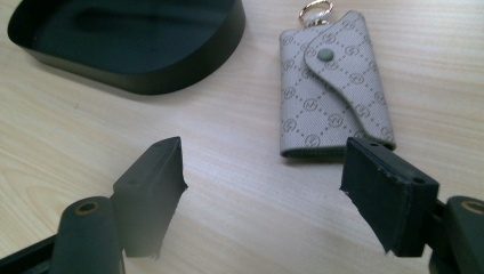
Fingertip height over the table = 5.5 cm
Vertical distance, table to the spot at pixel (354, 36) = 2.5 cm
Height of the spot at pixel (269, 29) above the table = 0.0 cm
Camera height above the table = 15.7 cm
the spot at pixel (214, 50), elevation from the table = 1.9 cm
